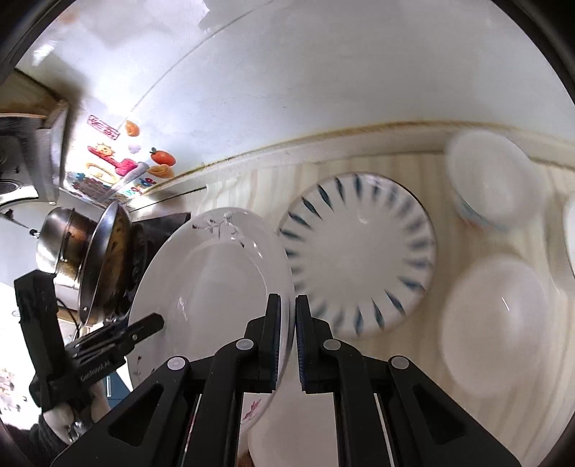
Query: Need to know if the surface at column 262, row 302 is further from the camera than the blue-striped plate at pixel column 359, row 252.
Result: no
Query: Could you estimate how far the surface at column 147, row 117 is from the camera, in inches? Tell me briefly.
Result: It's 9.6 inches away.
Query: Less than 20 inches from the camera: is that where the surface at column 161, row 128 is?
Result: yes
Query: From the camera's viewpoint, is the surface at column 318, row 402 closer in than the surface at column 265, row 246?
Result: no
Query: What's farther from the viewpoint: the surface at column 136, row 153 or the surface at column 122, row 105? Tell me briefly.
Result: The surface at column 136, row 153 is deeper.
